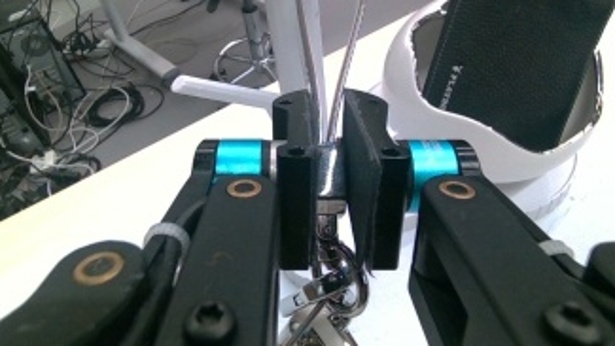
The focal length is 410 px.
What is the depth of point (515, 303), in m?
0.049
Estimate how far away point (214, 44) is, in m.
1.698
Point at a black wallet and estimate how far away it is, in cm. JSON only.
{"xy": [527, 14], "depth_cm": 23.9}
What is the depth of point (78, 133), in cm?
138.5
